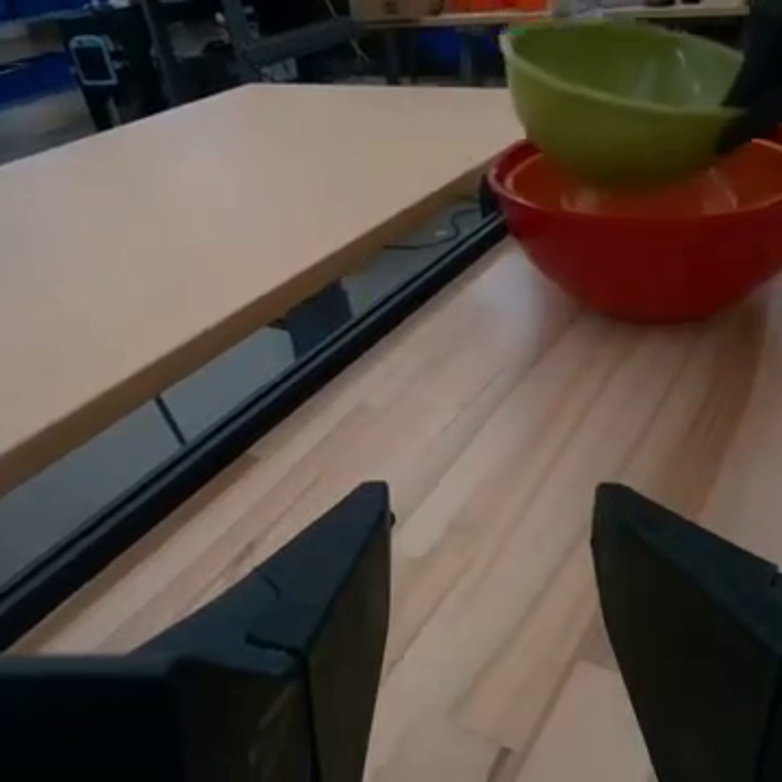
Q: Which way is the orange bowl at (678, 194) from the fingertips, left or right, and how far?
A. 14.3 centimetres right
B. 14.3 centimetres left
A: A
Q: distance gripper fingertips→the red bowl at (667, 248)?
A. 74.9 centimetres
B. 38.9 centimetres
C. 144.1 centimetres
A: B
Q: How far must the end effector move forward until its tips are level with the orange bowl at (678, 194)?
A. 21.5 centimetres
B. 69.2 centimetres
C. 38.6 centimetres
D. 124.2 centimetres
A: C
